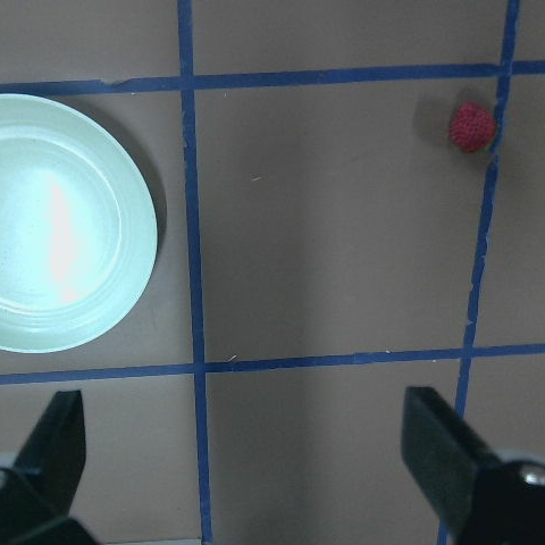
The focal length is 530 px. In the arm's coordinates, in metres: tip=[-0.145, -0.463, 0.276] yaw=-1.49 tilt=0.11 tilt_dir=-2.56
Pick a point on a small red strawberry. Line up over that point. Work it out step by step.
Small red strawberry: pixel (474, 125)
Where the gripper would land: (207, 216)
Error right in the picture ≈ 0.194 m
Error up in the picture ≈ 0.068 m
Picture right, in the arm's axes = (cos(yaw), sin(yaw)) = (cos(-1.49), sin(-1.49)) = (0.081, -0.997)
Picture up, in the arm's axes = (-sin(yaw), cos(yaw)) = (0.997, 0.081)
Move = error right × picture right + error up × picture up = 0.194 × (0.081, -0.997) + 0.068 × (0.997, 0.081) = (0.084, -0.188) m
Goal = tip + move = (-0.145, -0.463) + (0.084, -0.188) = (-0.061, -0.651) m
Length of the move = √(0.084² + (-0.188)²) = 0.206 m
Lined up to begin with (within 0.02 m)? 0.206 ≥ 0.02, so no
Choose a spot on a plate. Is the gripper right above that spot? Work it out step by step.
Plate: pixel (22, 224)
Where the gripper would land: (207, 216)
Error right in the picture ≈ -0.147 m
Error up in the picture ≈ -0.001 m
Picture right, in the arm's axes = (cos(yaw), sin(yaw)) = (cos(-1.49), sin(-1.49)) = (0.081, -0.997)
Picture up, in the arm's axes = (-sin(yaw), cos(yaw)) = (0.997, 0.081)
Move = error right × picture right + error up × picture up = -0.147 × (0.081, -0.997) + (-0.001) × (0.997, 0.081) = (-0.013, 0.146) m
Goal = tip + move = (-0.145, -0.463) + (-0.013, 0.146) = (-0.158, -0.317) m
Length of the move = √((-0.013)² + 0.146²) = 0.147 m
Lined up (within 0.02 m)? 0.147 ≥ 0.02, so no
